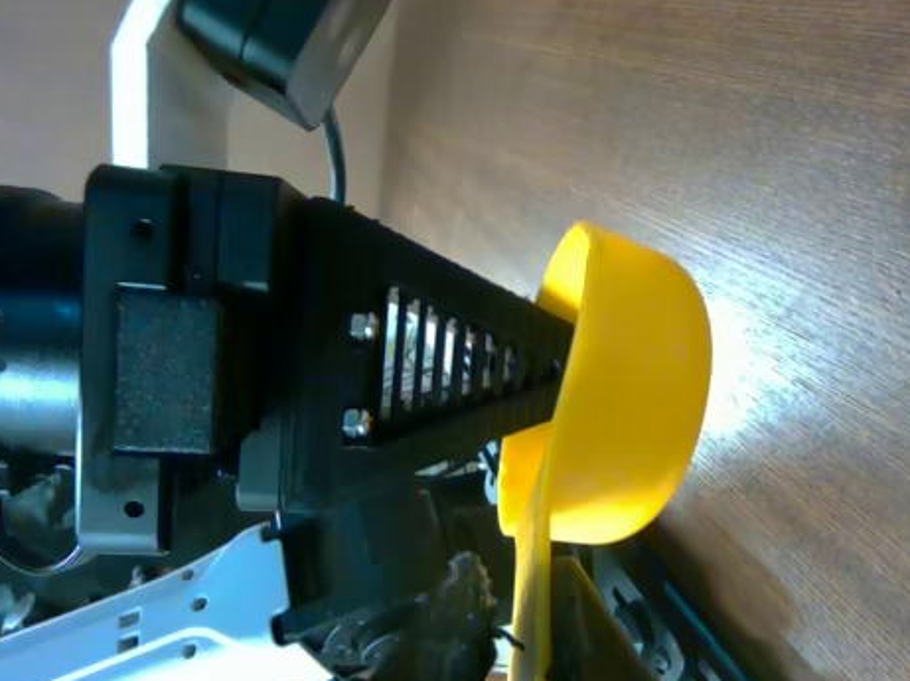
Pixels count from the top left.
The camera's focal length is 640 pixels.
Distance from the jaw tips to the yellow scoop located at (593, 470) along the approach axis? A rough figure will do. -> Approx. 3 centimetres.
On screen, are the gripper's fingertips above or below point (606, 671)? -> Above.
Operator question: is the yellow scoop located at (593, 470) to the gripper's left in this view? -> No
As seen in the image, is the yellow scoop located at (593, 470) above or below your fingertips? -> Above.
